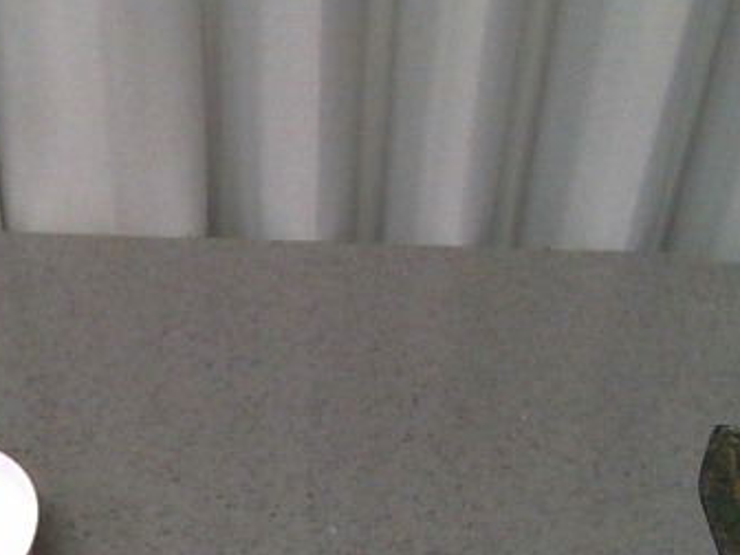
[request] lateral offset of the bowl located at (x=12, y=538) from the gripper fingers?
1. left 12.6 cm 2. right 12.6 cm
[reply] 1
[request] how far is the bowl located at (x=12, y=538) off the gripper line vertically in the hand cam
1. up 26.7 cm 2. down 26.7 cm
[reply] 2
